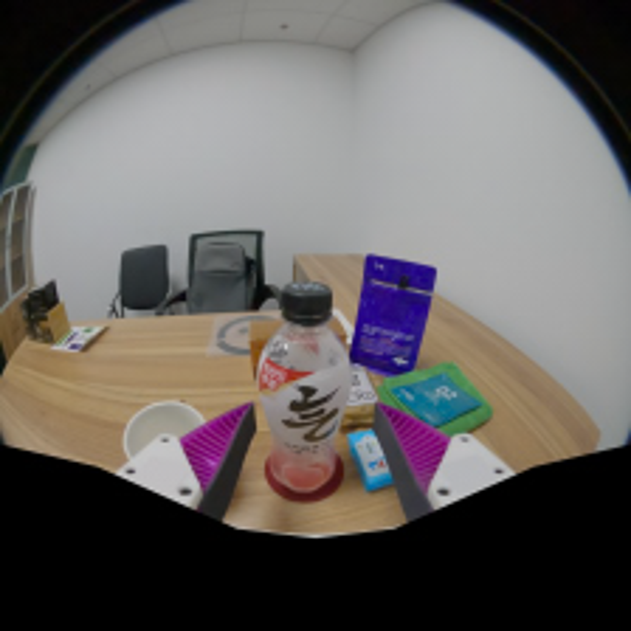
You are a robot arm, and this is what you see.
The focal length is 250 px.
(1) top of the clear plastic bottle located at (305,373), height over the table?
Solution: Approx. 8.4 inches.
